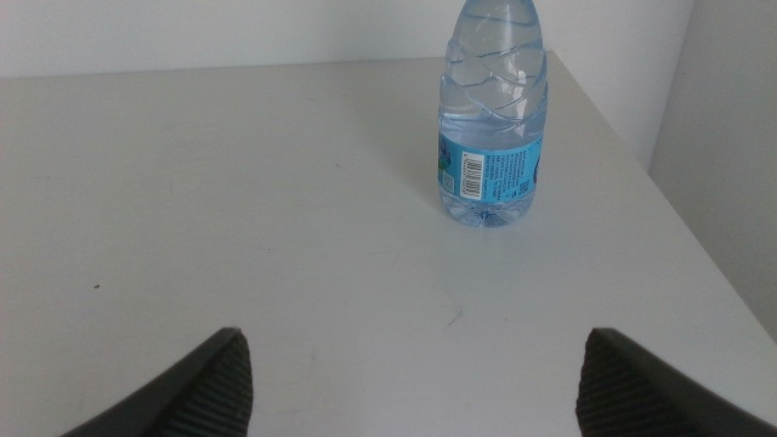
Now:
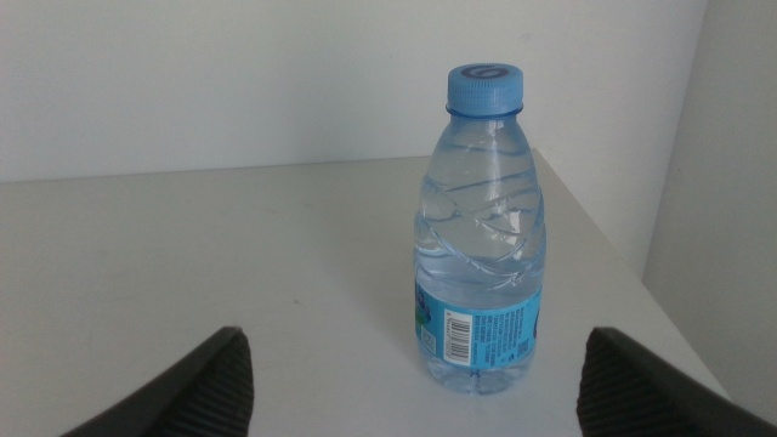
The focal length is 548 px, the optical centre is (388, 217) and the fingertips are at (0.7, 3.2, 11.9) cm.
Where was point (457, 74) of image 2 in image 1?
out of view
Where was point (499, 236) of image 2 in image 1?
[508, 85]
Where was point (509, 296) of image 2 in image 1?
[514, 139]
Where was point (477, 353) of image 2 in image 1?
[487, 189]
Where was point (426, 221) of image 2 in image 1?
[449, 76]
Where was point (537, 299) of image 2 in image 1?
[537, 146]
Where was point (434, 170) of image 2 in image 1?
[456, 37]
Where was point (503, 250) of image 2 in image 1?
[511, 98]
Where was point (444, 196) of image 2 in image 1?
[465, 56]
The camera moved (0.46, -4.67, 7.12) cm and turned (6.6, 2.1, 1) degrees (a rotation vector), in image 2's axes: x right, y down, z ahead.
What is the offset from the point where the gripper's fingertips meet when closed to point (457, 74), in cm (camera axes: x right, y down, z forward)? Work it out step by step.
In image 1: out of view, so can't triangulate
Depth ≈ 23.2 cm
Right of the camera = (x - centre x) · depth / focal length = (457 - 388) · 23.2 / 548 = 2.9 cm
Down from the camera = (y - centre y) · depth / focal length = (74 - 217) · 23.2 / 548 = -6.1 cm
From the fingertips = (right, down, depth) - fingertips = (2.9, -6.1, 23.2) - (0.7, 3.2, 11.9) = (2.2, -9.3, 11.3) cm
Between the fingers? no
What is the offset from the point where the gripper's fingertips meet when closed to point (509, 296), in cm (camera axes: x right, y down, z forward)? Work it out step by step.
In image 1: (514, 139)
Lens distortion: small
Corrected for the turn = (514, 139) rotated by (-6.6, -2.1, -1) degrees = (491, 201)
Shift in y = 201 - 296 = -95 px
Pixels from centre = 201 - 217 = -16 px
Depth = (focal length · move down - pixels from centre · move ahead) / shift = (548 · (-4.67) - (-16) · 7.12) / (-95) = (-2559.16 - (-113.92)) / (-95) = -2445.24 / (-95) = 25.7 cm
Right of the camera = (x - centre x) · depth / focal length = (509 - 388) · 25.7 / 548 = 5.7 cm
Down from the camera = (y - centre y) · depth / focal length = (296 - 217) · 25.7 / 548 = 3.7 cm
From the fingertips = (right, down, depth) - fingertips = (5.7, 3.7, 25.7) - (0.7, 3.2, 11.9) = (5.0, 0.5, 13.8) cm
Between the fingers? no
